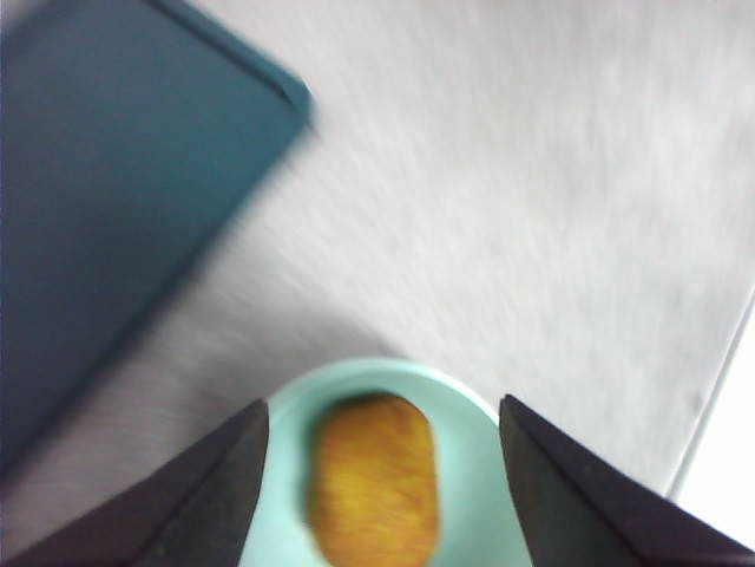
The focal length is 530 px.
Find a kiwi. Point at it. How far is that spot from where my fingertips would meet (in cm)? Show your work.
Where the fingertips would meet: at (390, 413), depth ≈ 12.3 cm
Kiwi: at (375, 478), depth ≈ 20.6 cm
Forward = object depth - fingertip depth = 20.6 - 12.3 = 8.3 cm
Right of the fingertips ≈ -0.5 cm
Down from the fingertips ≈ 4.5 cm
Straight-line distance = √(forward² + right² + down²) = √(8.3² + (-0.5)² + 4.5²) = 9.5 cm
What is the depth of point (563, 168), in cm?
32.8
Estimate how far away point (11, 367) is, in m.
0.243
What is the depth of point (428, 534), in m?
0.210
